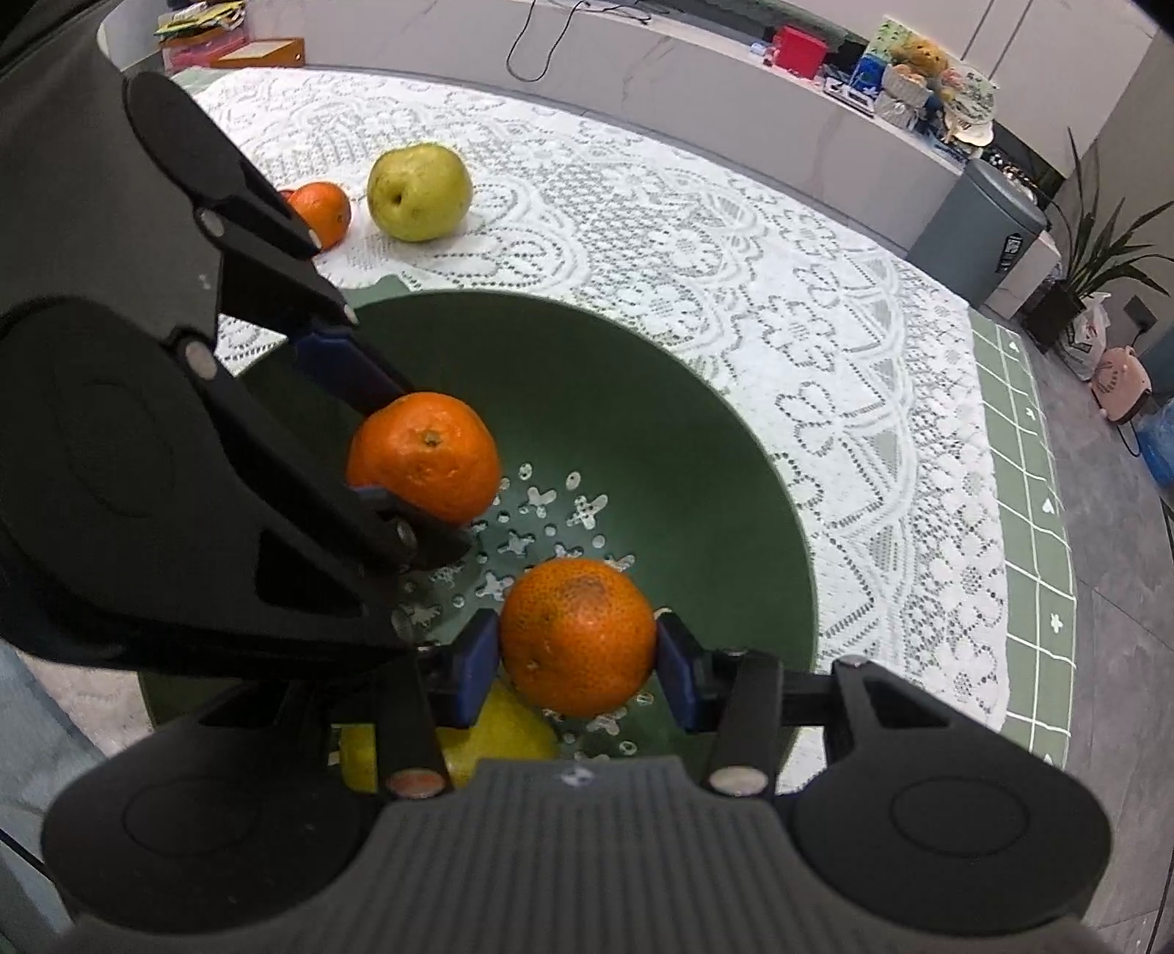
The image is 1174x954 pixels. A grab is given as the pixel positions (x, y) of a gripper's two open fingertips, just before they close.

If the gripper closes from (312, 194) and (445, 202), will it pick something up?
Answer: No

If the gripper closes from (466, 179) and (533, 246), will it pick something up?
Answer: No

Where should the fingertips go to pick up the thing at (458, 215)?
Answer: [[357, 197], [483, 203]]

